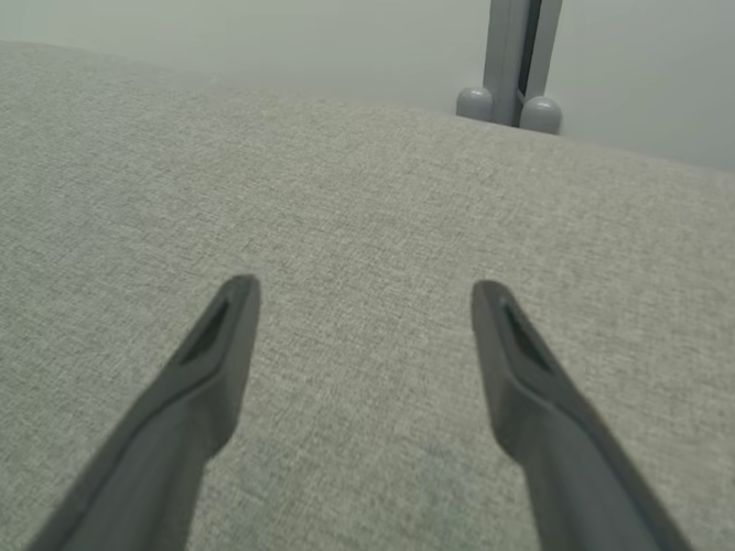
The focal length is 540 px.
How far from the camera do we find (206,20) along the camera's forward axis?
0.66m

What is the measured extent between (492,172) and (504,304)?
6.74 inches

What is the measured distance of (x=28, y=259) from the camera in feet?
0.70

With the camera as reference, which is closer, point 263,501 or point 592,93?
point 263,501

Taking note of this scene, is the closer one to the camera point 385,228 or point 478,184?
point 385,228

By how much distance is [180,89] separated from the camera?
1.128 ft

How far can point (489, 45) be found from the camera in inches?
20.84

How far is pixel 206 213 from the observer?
231 mm

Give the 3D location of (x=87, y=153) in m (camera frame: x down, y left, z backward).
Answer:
(-0.063, 0.144, -0.274)

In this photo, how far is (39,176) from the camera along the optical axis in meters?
0.26

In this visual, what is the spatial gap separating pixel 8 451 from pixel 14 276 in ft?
0.26

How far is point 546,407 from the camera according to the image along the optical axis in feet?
0.26

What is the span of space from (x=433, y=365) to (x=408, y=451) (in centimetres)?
3.0

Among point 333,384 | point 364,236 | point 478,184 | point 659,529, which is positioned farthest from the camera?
point 478,184

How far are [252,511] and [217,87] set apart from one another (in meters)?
0.29

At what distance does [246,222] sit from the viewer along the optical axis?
22.5cm

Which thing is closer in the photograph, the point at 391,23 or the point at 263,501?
the point at 263,501

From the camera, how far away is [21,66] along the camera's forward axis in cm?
38.9

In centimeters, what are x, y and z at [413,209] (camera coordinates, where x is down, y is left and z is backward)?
(-2.8, -1.9, -22.8)

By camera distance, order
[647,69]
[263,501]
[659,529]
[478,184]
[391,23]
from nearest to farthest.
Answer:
[659,529] → [263,501] → [478,184] → [647,69] → [391,23]

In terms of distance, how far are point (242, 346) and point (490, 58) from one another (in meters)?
0.52

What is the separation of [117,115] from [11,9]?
734 millimetres

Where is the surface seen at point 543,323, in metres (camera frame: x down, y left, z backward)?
(0.016, -0.059, -0.179)
